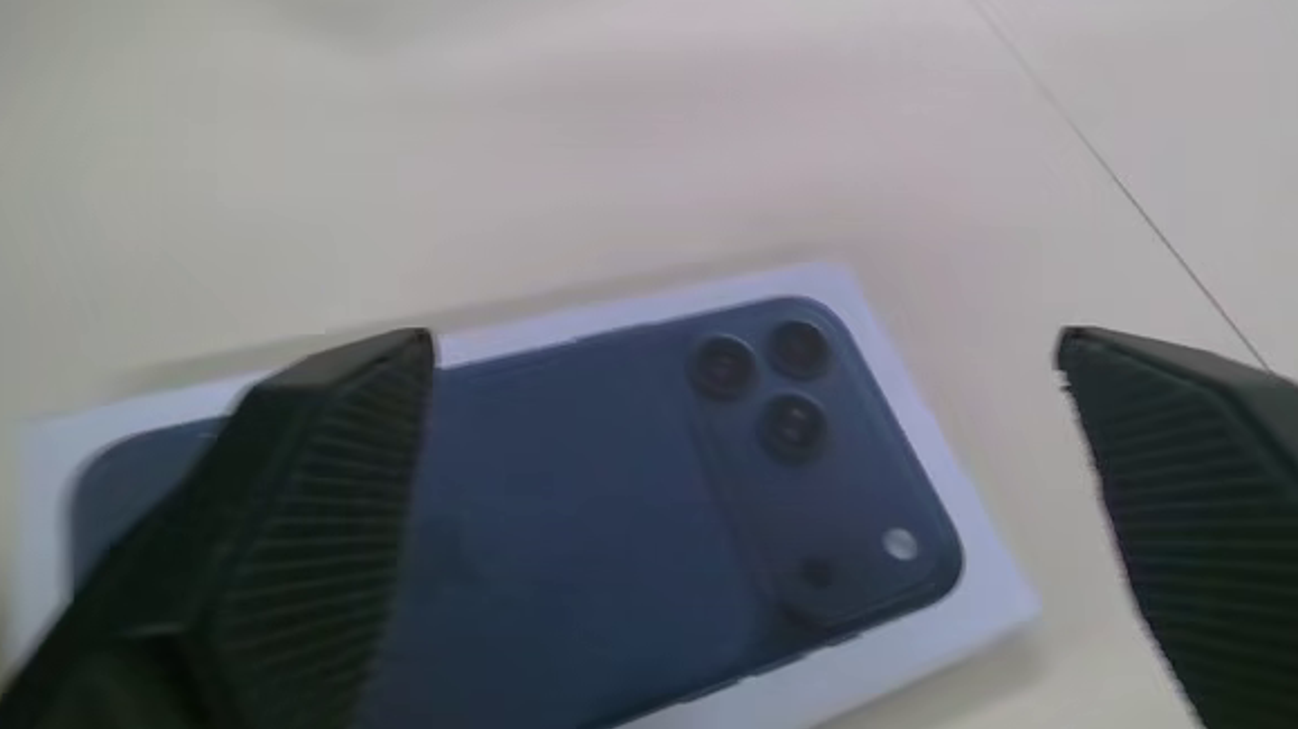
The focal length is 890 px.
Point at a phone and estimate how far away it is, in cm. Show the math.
Pixel: (666, 510)
Edge pixels: (523, 355), (656, 710)
Apparent span = √((656 − 523)² + (710 − 355)²) = 379 px
Physical span ≈ 7.7 cm
Distance from the camera = focal length × physical span ÷ apparent span = 890 × 7.7 ÷ 379 = 18.1 cm
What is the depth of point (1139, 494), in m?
0.09
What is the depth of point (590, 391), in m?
0.19
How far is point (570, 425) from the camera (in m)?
0.18
